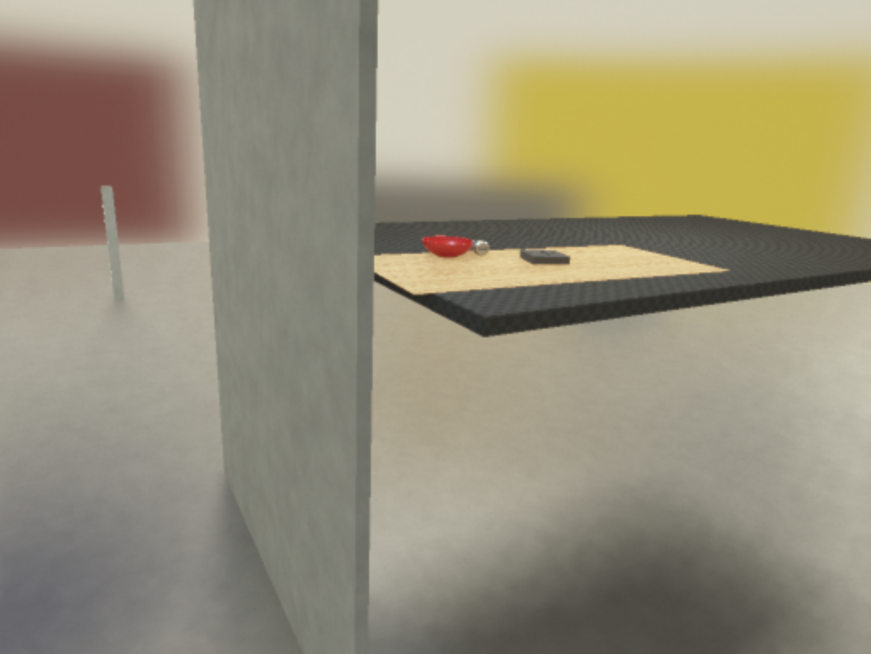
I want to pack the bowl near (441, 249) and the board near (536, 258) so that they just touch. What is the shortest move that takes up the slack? Approx. 0.101 m
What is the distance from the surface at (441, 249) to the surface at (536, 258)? Approx. 0.184 m
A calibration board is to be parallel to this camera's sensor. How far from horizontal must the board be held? Approx. 73 degrees
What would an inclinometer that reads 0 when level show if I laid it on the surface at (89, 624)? Approx. 0 degrees
